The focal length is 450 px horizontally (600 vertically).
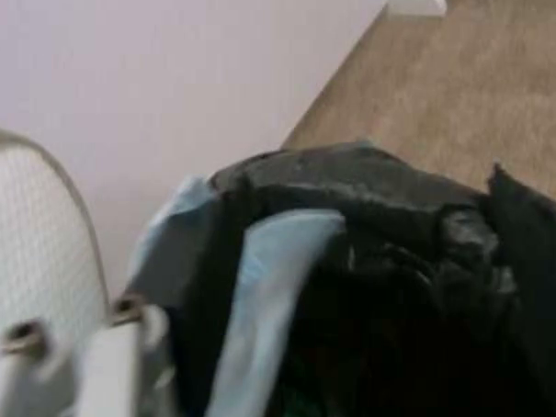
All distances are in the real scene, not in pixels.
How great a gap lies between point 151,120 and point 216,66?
120 mm

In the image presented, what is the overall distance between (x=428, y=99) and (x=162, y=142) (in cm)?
43.8

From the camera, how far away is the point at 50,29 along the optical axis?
538 millimetres

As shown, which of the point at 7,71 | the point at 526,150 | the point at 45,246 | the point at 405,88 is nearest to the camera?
the point at 45,246

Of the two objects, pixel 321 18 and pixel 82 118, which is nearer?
pixel 82 118

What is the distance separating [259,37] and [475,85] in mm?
366

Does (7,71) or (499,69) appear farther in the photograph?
(499,69)

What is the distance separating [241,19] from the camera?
70.7 centimetres

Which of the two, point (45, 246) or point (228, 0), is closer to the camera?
point (45, 246)

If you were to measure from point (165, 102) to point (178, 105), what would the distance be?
0.021 metres

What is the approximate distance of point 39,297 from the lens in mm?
173

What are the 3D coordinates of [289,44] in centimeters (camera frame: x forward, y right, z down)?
(78.2, 2.2, -21.5)

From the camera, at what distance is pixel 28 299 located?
0.170 meters

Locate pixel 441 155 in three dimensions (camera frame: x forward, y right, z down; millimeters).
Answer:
(664, 253, -62)

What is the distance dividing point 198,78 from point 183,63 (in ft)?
0.091

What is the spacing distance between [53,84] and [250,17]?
11.66 inches

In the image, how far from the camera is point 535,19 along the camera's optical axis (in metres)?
0.751

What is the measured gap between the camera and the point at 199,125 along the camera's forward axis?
0.689 m

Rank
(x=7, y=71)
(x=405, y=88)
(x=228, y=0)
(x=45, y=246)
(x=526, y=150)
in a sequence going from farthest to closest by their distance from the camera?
(x=405, y=88) → (x=228, y=0) → (x=526, y=150) → (x=7, y=71) → (x=45, y=246)

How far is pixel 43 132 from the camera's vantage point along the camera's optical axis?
21.72 inches

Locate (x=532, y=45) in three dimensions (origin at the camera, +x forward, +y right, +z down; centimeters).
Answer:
(71.8, 43.9, -21.2)

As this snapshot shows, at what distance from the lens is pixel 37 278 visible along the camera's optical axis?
173 mm

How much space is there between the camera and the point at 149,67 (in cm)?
62.3
